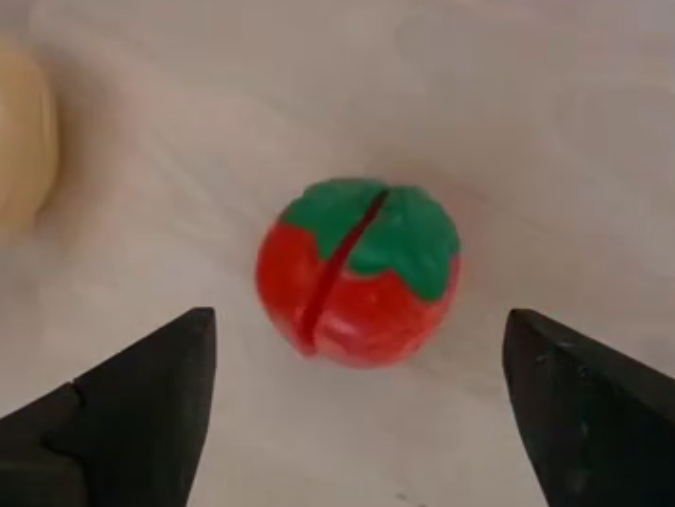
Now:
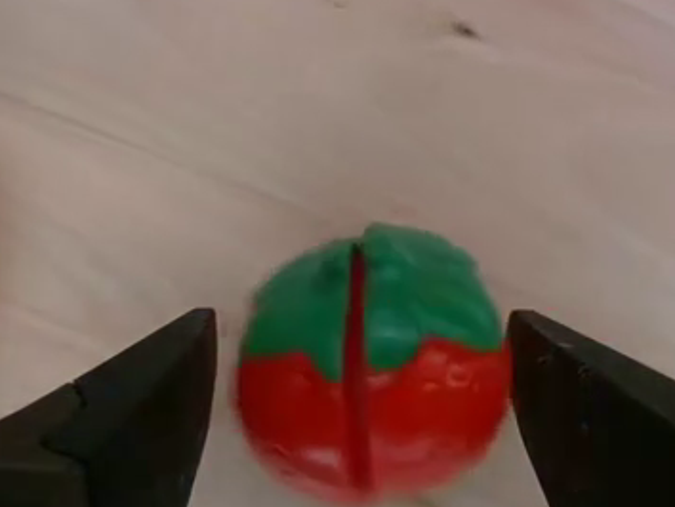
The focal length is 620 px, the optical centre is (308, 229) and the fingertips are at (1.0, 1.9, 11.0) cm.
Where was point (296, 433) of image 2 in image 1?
[287, 285]
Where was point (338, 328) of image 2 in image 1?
[341, 235]
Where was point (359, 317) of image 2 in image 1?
[357, 235]
